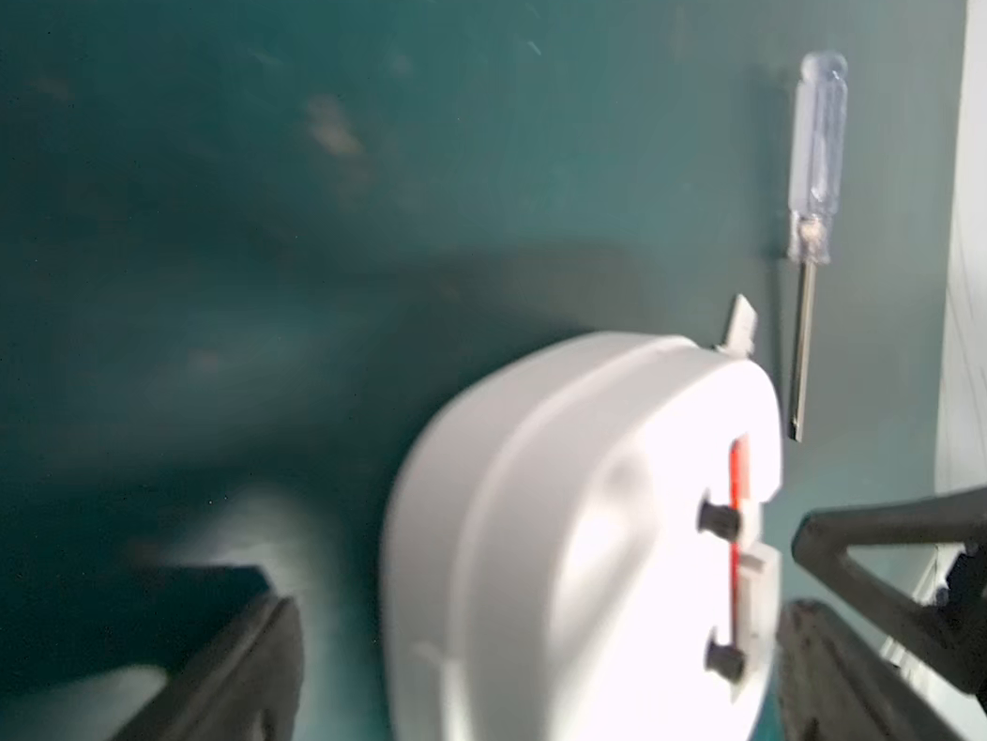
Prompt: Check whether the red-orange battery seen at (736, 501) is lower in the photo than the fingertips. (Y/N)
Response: N

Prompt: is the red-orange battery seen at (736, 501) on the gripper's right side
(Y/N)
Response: Y

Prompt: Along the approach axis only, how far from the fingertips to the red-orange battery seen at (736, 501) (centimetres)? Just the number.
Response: 4.6

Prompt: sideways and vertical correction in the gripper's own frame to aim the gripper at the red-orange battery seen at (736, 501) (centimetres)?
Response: right: 4.5, down: 2.0

